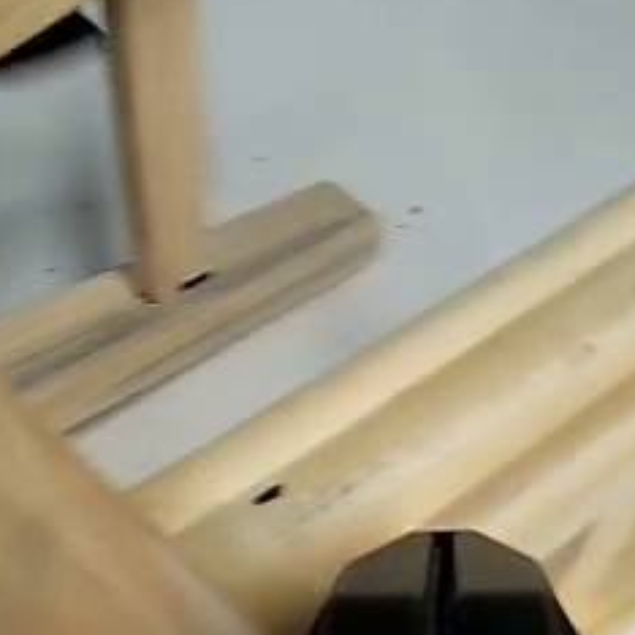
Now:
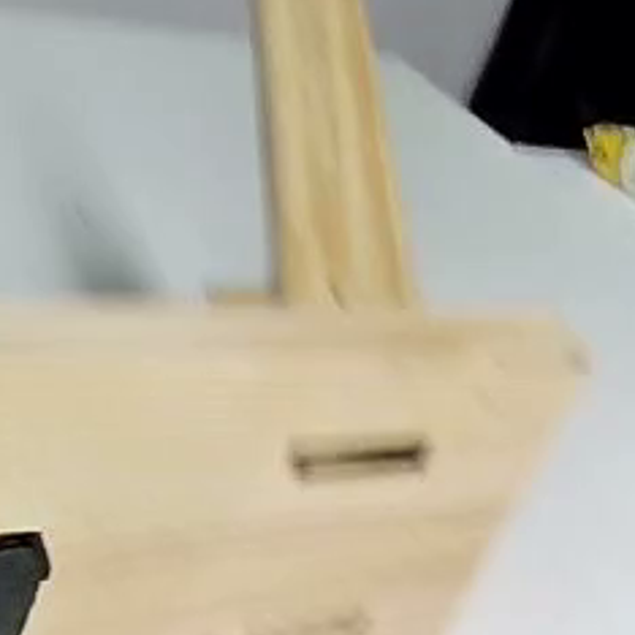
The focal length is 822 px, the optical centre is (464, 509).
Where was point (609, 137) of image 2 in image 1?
out of view
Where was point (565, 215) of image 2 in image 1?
out of view
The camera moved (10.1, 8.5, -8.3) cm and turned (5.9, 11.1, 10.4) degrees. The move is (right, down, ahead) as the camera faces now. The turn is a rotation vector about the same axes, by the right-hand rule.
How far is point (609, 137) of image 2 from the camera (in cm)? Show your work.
In image 1: out of view, so can't triangulate
Estimated depth ~ 72.2 cm
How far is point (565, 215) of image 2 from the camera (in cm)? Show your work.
In image 1: out of view, so can't triangulate
Estimated depth ~ 65.2 cm
